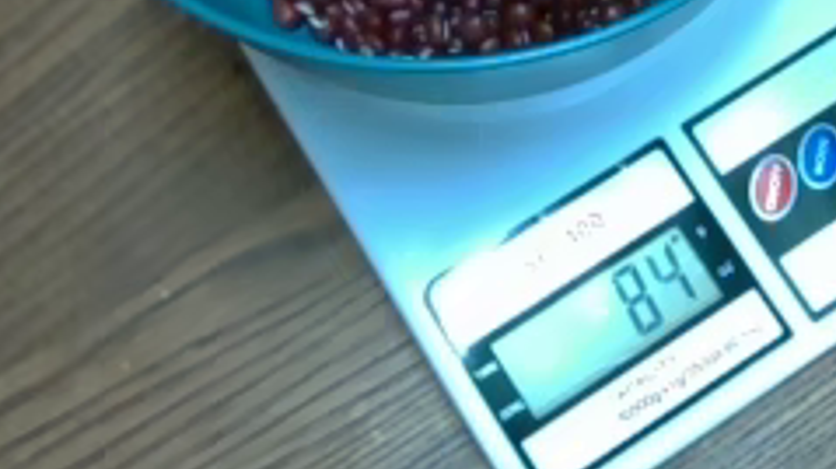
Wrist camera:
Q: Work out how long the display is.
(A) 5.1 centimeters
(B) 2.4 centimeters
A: (A) 5.1 centimeters
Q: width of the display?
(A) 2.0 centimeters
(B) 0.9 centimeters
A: (A) 2.0 centimeters
